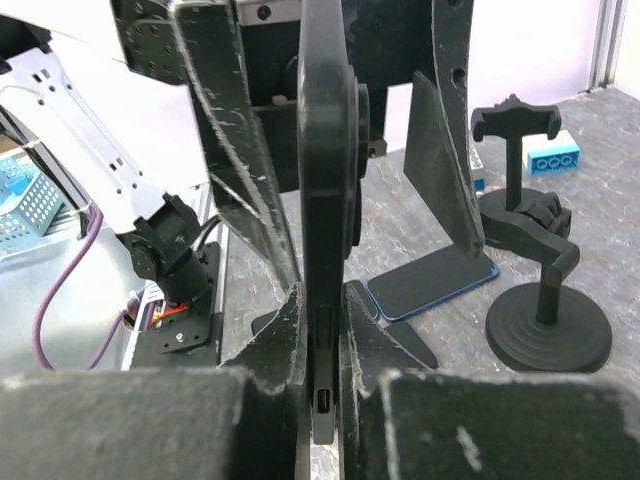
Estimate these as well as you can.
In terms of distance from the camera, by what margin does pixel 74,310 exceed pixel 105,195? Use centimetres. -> 18.9 cm.
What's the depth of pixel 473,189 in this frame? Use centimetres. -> 19.1 cm.
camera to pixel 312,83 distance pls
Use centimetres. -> 7.4 cm.
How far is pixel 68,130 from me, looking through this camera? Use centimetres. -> 42.6 cm.
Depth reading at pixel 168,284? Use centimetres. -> 55.2 cm.
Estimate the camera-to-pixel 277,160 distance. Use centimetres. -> 22.5 cm.
